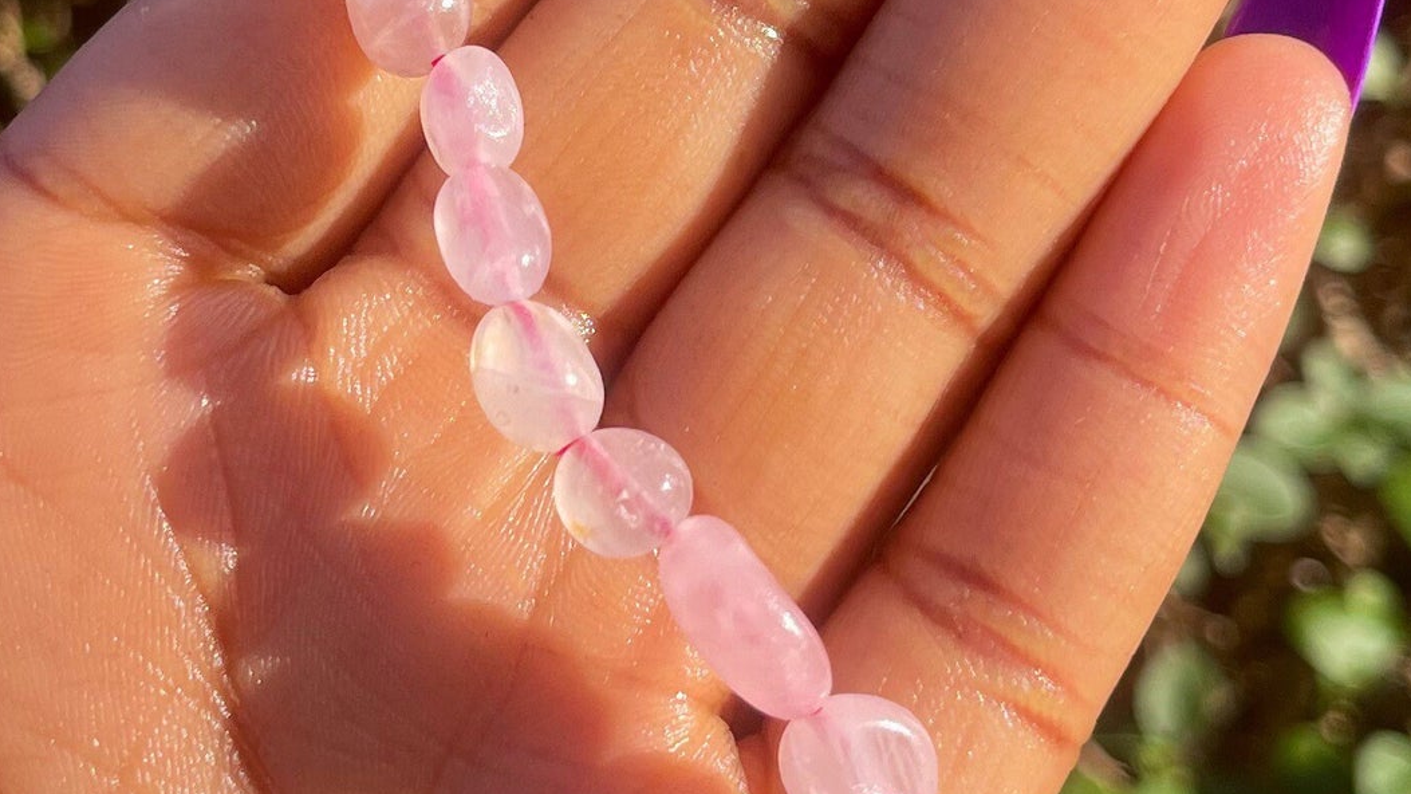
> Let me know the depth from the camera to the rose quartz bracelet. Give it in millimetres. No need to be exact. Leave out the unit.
166
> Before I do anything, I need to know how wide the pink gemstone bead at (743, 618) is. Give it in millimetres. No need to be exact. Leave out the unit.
6
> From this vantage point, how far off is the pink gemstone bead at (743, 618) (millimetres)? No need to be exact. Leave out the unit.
163
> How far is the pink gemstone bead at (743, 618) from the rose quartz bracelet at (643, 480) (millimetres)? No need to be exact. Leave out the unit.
11
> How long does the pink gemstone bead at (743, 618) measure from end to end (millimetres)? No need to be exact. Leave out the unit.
14
